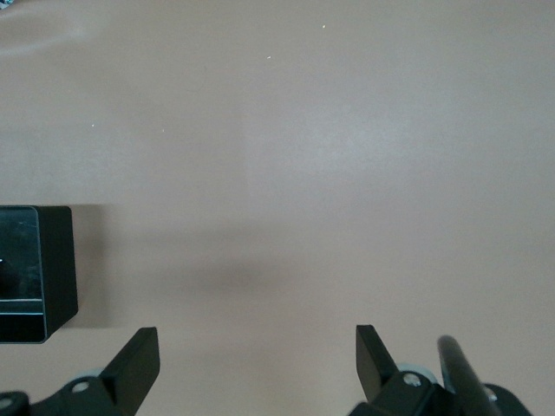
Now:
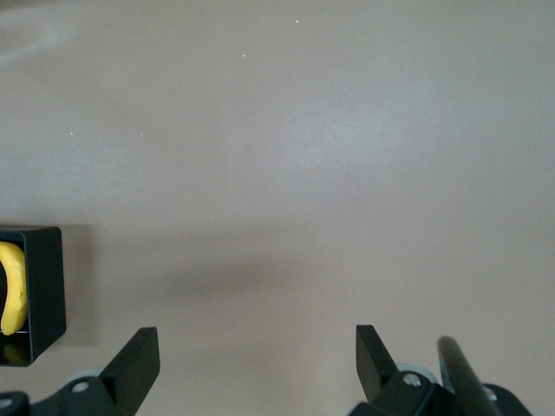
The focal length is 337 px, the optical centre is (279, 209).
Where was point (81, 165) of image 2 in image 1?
[101, 157]
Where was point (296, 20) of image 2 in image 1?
[323, 25]
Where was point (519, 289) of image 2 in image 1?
[529, 301]
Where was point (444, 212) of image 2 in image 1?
[459, 222]
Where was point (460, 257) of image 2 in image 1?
[473, 267]
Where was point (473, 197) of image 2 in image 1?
[489, 208]
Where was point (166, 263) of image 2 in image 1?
[180, 260]
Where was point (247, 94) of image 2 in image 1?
[271, 96]
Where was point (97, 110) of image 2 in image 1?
[120, 103]
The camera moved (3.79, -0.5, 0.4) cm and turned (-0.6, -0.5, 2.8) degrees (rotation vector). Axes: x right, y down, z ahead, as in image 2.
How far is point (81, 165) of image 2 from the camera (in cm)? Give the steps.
Match in image 1: (101, 157)
Lens distortion: small
Corrected for the turn = (101, 157) rotated by (0.6, 0.5, -2.8) degrees = (102, 162)
Parallax in x = 102 - 81 = 21 px
Pixels from centre = 102 - 279 = -177 px
Depth = (focal length · move right - pixels from centre · move ahead) / parallax = (337 · 3.79 - (-177) · 0.4) / 21 = (1277.23 - (-70.8)) / 21 = 1348.03 / 21 = 64.2 cm
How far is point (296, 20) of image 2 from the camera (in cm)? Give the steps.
Match in image 1: (323, 25)
Lens distortion: small
Corrected for the turn = (323, 25) rotated by (0.6, 0.5, -2.8) degrees = (317, 18)
Parallax in x = 317 - 296 = 21 px
Pixels from centre = 317 - 279 = 38 px
Depth = (focal length · move right - pixels from centre · move ahead) / parallax = (337 · 3.79 - 38 · 0.4) / 21 = (1277.23 - 15.2) / 21 = 1262.03 / 21 = 60.1 cm
